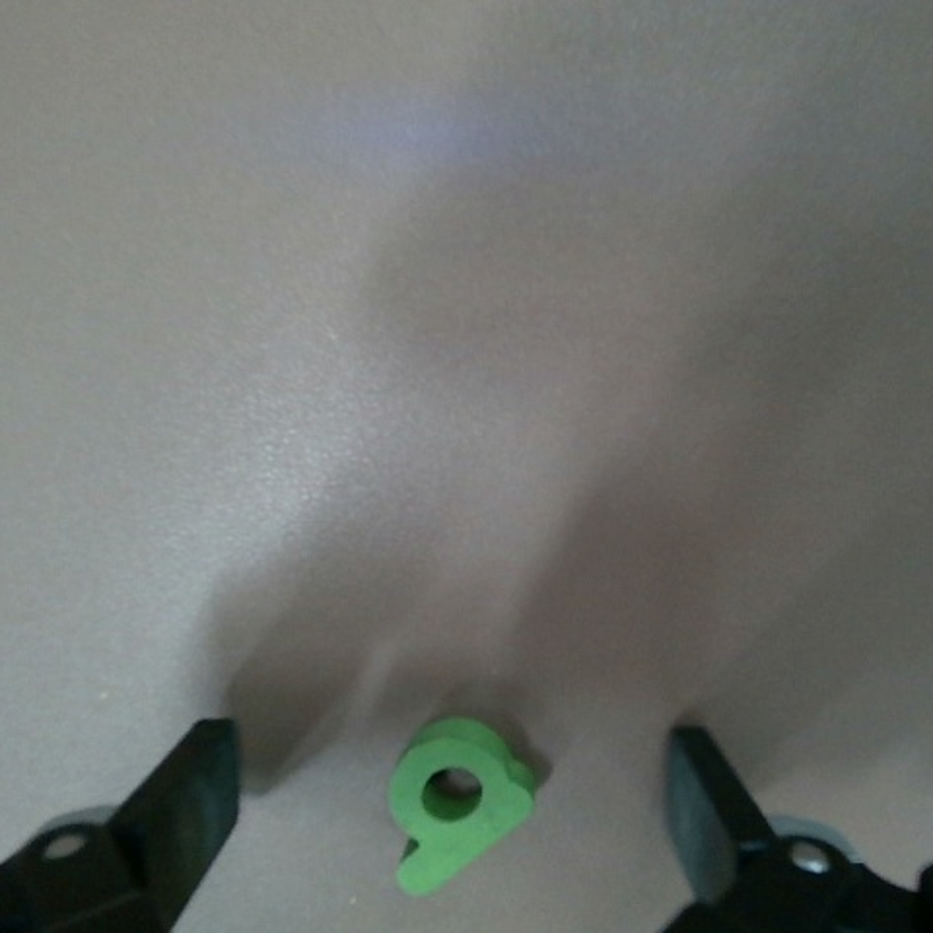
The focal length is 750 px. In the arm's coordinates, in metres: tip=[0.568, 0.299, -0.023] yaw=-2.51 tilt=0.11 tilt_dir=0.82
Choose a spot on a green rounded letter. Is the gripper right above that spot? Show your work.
Green rounded letter: at (455, 801)
Spot straight below the gripper: (458, 743)
Gap right in the image ≈ 0.002 m
Gap up in the image ≈ -0.003 m
Image right, in the arm's axes = (cos(yaw), sin(yaw)) = (cos(-2.51), sin(-2.51)) = (-0.807, -0.590)
Image up, in the arm's axes = (-sin(yaw), cos(yaw)) = (0.590, -0.807)
Move = gap right * image right + gap up * image up = 0.002 * (-0.807, -0.590) + (-0.003) * (0.590, -0.807) = (-0.003, 0.001) m
Goal = tip + move = (0.568, 0.299) + (-0.003, 0.001) = (0.565, 0.300) m
Distance to move = sqrt((-0.003)^2 + 0.001^2) = 0.003 m
Lined up (within 0.02 m)? 0.003 < 0.02, so yes
